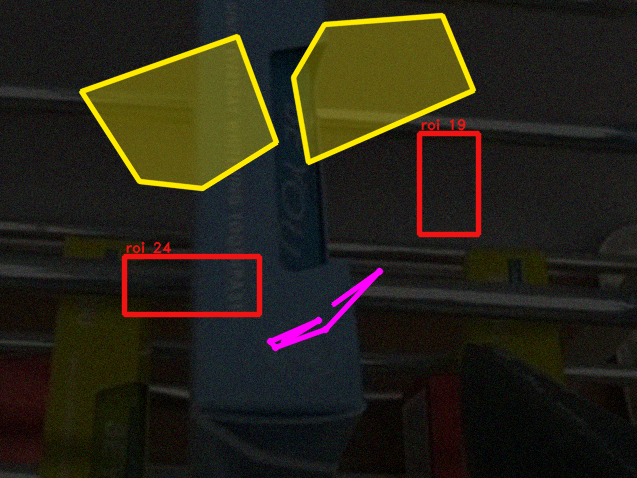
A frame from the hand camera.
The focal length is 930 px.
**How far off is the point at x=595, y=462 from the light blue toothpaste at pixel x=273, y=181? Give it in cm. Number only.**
11.3

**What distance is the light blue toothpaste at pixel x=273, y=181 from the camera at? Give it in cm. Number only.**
19.9

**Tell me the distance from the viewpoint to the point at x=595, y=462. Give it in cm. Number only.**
9.8

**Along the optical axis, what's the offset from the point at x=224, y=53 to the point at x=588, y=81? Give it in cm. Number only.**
35.2

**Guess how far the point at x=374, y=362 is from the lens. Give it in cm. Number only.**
40.5

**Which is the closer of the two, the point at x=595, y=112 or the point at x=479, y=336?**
point at x=479, y=336

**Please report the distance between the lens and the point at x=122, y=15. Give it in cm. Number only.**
50.1

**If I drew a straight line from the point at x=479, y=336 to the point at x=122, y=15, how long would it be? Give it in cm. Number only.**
26.7

